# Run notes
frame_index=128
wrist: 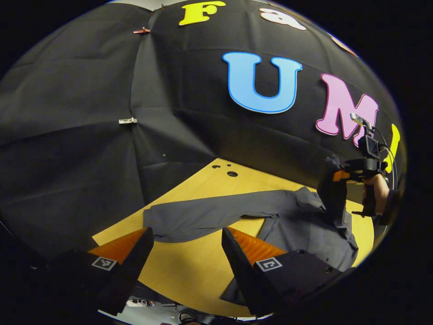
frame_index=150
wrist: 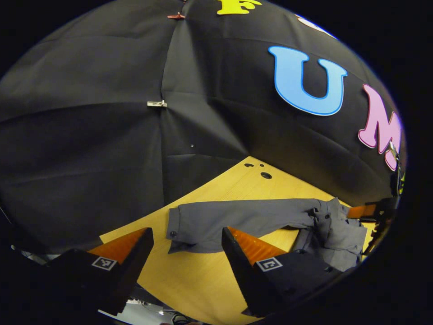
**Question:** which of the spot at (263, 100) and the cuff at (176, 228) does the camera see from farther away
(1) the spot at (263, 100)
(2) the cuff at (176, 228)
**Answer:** 1

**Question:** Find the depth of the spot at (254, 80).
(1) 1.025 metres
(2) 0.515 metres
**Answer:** 2

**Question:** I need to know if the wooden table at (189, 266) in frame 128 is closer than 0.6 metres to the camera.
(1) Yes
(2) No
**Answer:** 1

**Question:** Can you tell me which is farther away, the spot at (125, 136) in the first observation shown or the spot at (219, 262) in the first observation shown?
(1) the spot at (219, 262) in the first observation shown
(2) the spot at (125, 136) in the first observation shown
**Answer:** 2

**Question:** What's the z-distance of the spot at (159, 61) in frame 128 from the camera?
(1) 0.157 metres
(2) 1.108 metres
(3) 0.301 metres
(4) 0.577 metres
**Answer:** 4

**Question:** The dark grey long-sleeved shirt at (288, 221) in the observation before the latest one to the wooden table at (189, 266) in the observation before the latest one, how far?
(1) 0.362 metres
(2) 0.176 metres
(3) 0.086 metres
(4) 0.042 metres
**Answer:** 1

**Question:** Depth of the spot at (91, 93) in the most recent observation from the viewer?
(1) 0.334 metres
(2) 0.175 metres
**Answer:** 1

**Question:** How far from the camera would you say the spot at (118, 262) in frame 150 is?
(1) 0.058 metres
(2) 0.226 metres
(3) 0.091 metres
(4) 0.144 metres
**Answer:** 1

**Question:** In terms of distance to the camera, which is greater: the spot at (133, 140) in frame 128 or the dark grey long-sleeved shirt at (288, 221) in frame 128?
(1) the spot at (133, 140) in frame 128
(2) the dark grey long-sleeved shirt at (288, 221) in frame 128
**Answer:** 1

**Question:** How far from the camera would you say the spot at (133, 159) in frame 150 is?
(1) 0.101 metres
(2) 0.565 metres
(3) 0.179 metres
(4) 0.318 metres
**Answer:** 2

